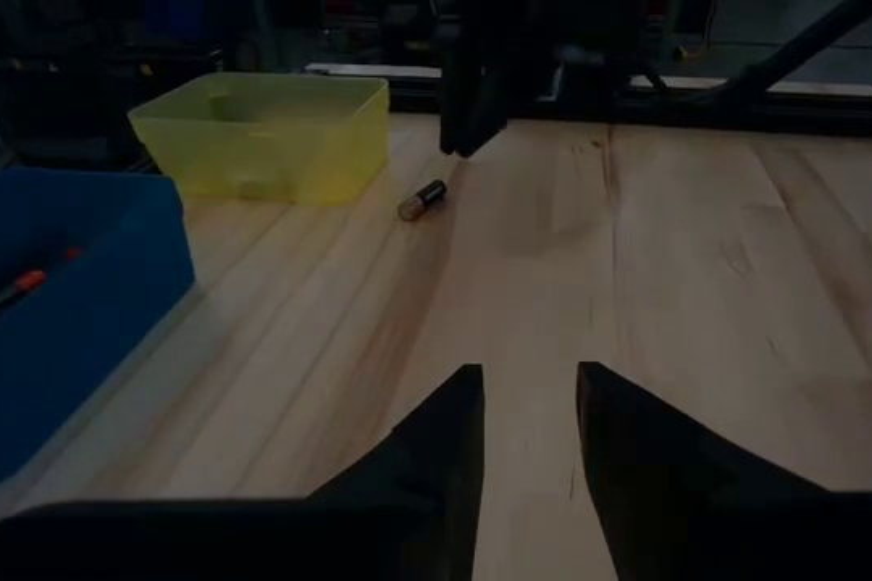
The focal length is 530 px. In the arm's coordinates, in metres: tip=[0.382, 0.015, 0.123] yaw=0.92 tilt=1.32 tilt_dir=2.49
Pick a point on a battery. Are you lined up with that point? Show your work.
Battery: at (422, 200)
Going straight down, the gripper lands: below the image
Gap right in the image: about -0.060 m
Gap up in the image: about 0.301 m
Image right, in the arm's axes = (cos(yaw), sin(yaw)) = (cos(0.92), sin(0.92)) = (0.606, 0.796)
Image up, in the arm's axes = (-sin(yaw), cos(yaw)) = (-0.796, 0.606)
Move = gap right * image right + gap up * image up = -0.060 * (0.606, 0.796) + 0.301 * (-0.796, 0.606) = (-0.276, 0.135) m
New position = tip + move = (0.382, 0.015) + (-0.276, 0.135) = (0.106, 0.150) m
Length of the move = sqrt((-0.276)^2 + 0.135^2) = 0.307 m
Lined up (within 0.02 m)? 0.307 >= 0.02, so no
